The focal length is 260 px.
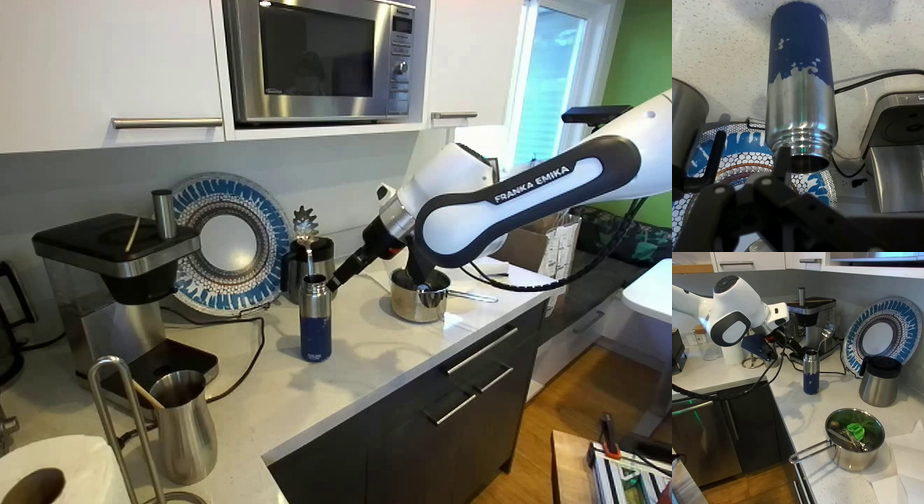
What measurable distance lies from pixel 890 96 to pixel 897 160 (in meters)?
0.194

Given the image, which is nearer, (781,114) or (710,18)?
(781,114)

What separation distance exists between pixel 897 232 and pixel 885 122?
449mm

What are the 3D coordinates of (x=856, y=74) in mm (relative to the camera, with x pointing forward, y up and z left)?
(431, 87, -100)

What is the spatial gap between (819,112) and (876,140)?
37.8cm

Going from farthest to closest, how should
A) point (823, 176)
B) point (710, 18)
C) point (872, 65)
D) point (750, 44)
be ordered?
point (823, 176) > point (872, 65) > point (750, 44) > point (710, 18)

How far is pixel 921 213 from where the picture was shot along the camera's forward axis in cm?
55.5

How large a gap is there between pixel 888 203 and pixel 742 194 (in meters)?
0.517

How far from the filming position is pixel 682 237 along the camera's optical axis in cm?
8.3

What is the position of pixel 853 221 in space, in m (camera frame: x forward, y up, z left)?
(0.084, -0.032, -0.019)

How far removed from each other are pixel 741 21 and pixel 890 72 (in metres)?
0.248

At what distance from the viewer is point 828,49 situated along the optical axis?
28.8cm

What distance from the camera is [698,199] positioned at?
103mm

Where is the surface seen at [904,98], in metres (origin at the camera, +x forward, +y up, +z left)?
(0.464, 0.051, -0.197)

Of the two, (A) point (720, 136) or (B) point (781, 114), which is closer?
(B) point (781, 114)

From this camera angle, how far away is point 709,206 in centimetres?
9.7

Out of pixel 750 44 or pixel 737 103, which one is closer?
pixel 750 44

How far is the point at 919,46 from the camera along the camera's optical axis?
37.9 centimetres

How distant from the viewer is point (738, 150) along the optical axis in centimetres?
56.2

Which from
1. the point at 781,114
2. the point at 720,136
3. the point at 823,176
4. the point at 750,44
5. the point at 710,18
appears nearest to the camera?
the point at 781,114

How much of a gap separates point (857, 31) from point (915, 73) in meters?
0.140

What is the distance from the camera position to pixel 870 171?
2.028 feet

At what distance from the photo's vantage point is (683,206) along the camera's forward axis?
20.81 inches
